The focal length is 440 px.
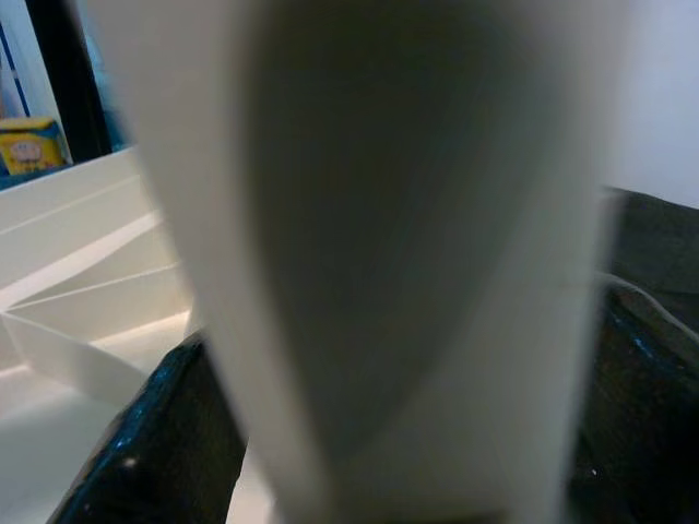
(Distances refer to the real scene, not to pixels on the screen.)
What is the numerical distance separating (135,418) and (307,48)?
0.058 m

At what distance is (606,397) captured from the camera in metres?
0.071

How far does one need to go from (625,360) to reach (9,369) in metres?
0.253

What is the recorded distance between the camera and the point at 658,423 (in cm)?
6.3

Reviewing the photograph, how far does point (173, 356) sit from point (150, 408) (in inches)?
0.44

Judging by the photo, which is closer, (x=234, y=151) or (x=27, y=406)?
(x=234, y=151)

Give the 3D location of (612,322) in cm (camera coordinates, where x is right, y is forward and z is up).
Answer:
(4.1, 7.0, -1.0)

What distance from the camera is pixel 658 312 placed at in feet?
0.245

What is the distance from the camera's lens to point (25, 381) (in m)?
0.210

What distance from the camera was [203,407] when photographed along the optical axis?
68 millimetres

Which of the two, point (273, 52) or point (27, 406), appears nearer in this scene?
point (273, 52)

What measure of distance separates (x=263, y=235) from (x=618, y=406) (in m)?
0.062

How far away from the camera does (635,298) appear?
74mm

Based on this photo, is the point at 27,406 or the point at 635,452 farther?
the point at 27,406

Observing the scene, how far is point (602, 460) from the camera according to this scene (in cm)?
7.4

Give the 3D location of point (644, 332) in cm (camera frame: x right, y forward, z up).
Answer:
(4.4, 6.6, -1.1)

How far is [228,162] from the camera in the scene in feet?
0.210

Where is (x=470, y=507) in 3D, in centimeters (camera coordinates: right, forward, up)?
(1.7, 6.3, -3.6)

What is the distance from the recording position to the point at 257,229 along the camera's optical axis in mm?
69
